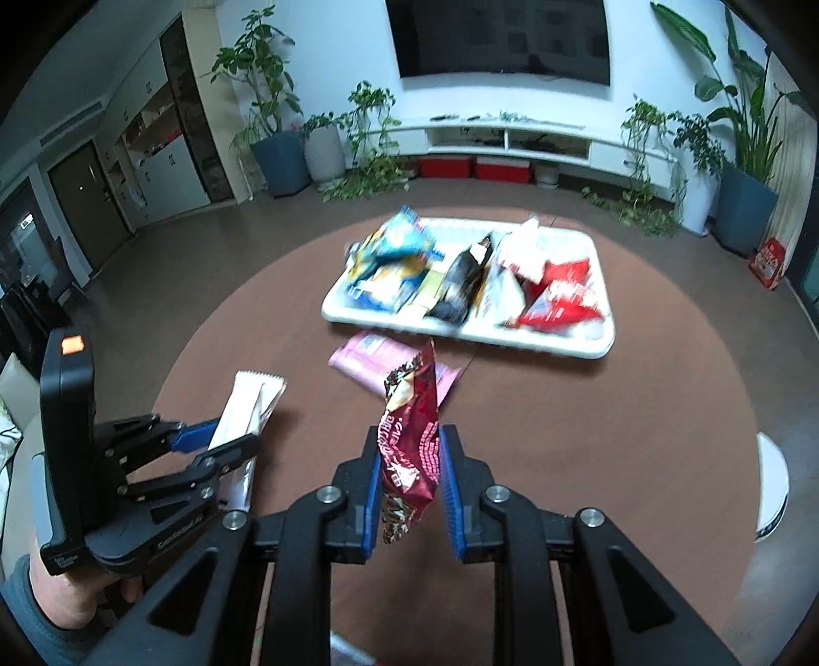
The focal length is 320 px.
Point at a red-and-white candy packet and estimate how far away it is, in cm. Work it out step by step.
Pixel: (408, 429)
Endpoints: (378, 442), (439, 440)
Span in the image = √((439 - 378)² + (442 - 440)²) = 61 px
Real span ≈ 2.2 cm
Distance from the camera = focal length · real span / span in the image = 320 · 2.2 / 61 = 11.5 cm
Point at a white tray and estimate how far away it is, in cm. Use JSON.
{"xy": [584, 340], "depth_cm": 22.7}
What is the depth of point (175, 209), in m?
2.603
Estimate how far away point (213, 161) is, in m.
2.086
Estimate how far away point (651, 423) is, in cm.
19.4
